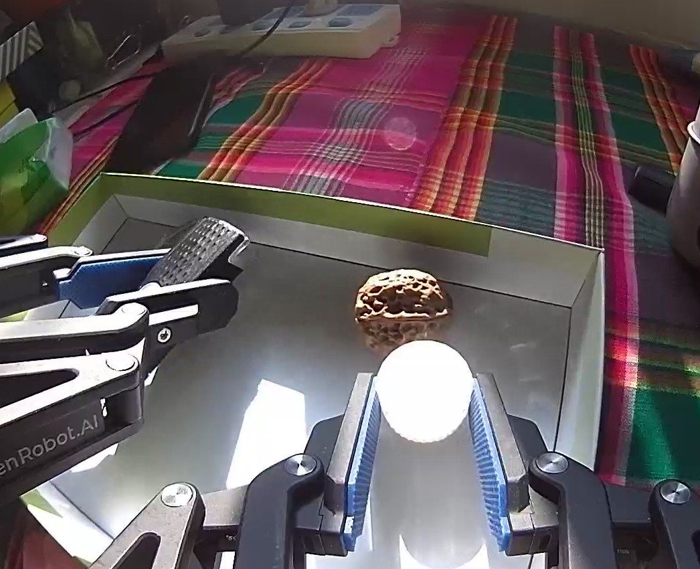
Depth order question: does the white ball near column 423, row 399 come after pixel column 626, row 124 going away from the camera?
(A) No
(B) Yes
A
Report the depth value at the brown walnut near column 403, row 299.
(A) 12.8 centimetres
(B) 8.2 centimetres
A
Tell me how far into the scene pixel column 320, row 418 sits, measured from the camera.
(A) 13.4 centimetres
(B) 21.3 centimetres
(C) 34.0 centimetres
A
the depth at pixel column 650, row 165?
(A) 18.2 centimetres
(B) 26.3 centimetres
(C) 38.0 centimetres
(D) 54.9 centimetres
A
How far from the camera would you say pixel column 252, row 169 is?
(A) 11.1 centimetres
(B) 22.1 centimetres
B
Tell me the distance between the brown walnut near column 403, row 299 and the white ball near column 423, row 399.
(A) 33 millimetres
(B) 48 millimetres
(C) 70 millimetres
A
